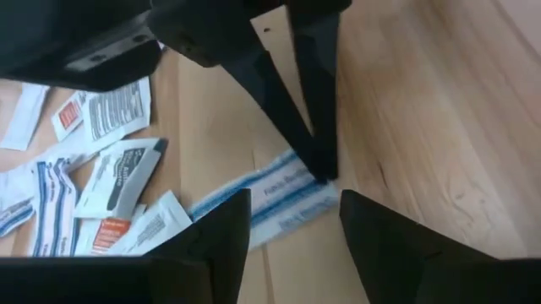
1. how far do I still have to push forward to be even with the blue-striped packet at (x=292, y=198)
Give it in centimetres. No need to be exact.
1
